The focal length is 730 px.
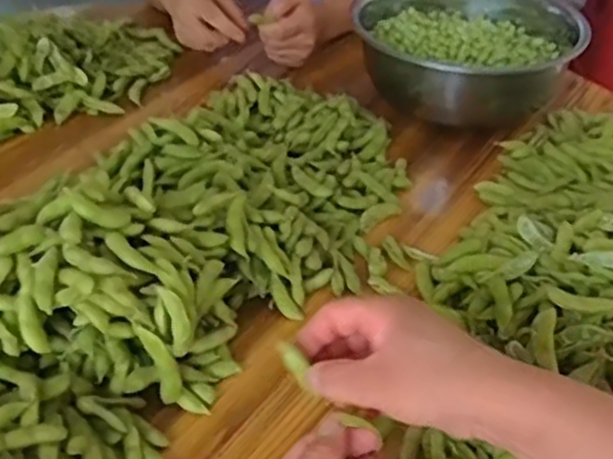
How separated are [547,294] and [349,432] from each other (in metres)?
0.221

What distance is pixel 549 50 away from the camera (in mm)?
862

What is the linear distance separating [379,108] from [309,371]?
51.8cm

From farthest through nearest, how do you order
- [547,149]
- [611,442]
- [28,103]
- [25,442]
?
1. [28,103]
2. [547,149]
3. [25,442]
4. [611,442]

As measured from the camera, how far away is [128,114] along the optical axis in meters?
0.840

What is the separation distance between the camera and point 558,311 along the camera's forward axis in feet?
1.713

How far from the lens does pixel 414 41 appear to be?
848 mm

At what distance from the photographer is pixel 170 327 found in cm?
49.1

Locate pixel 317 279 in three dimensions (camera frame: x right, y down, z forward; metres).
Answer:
(0.010, 0.042, 0.601)

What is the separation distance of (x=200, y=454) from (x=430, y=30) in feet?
1.919

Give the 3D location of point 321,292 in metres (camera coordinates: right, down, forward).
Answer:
(0.013, 0.052, 0.602)

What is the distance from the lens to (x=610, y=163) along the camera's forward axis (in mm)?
691

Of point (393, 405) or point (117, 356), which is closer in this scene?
point (393, 405)

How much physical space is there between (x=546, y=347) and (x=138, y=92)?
0.575 m

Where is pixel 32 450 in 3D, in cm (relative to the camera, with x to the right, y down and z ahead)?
(-16.1, 13.1, 43.8)

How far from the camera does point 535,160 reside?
72.3 centimetres

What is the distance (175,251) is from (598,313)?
308 mm

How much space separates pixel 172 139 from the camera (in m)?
0.703

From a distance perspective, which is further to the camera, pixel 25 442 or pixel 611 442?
pixel 25 442

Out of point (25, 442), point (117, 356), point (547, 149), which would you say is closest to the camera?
point (25, 442)

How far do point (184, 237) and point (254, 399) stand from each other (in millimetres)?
127

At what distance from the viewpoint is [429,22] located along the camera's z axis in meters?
0.883
